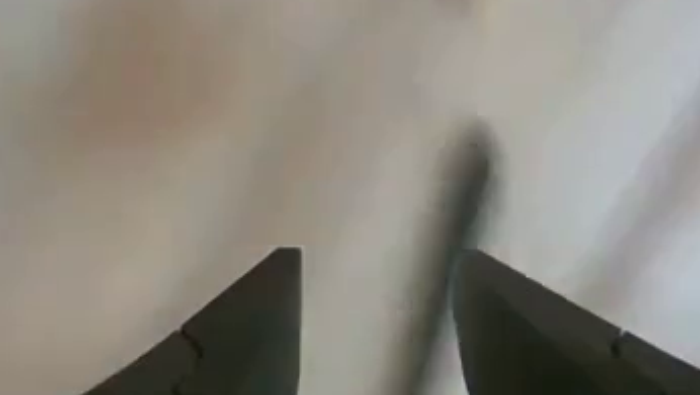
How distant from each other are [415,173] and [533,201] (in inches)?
1.73

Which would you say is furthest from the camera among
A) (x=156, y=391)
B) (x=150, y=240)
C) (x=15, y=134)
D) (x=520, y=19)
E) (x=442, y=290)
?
(x=442, y=290)

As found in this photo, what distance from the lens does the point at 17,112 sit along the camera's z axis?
4.95 inches

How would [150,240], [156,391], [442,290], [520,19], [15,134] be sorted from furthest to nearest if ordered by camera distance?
[442,290] > [520,19] > [150,240] > [15,134] > [156,391]

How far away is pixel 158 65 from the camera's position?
135 mm

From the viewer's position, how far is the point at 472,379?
99 mm

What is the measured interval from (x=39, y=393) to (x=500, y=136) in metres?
0.133

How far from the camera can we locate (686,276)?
0.246 m

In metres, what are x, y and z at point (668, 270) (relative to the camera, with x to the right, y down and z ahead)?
(0.113, 0.025, 0.240)

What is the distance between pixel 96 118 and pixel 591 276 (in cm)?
16.5

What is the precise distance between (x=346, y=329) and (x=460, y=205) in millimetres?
46

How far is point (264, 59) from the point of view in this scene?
0.145 meters

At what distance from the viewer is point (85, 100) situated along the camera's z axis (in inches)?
5.14

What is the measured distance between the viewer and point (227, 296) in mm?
85

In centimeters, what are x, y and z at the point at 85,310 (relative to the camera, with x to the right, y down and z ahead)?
(-6.0, 2.6, 14.7)

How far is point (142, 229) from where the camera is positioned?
147mm

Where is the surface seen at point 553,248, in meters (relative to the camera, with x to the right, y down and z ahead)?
(0.063, 0.015, 0.209)

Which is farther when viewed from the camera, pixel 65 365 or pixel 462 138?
pixel 462 138

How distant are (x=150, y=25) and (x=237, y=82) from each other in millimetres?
22

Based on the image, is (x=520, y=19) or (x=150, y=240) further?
(x=520, y=19)

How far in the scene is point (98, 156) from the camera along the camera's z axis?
0.446 ft

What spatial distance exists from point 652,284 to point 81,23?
0.206 meters

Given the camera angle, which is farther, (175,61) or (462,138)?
(462,138)
